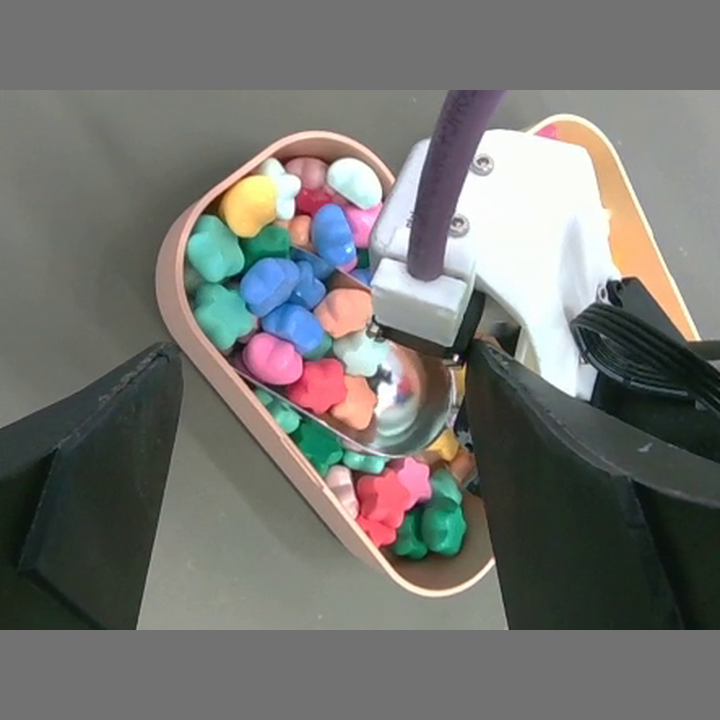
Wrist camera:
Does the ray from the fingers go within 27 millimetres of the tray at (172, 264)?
no
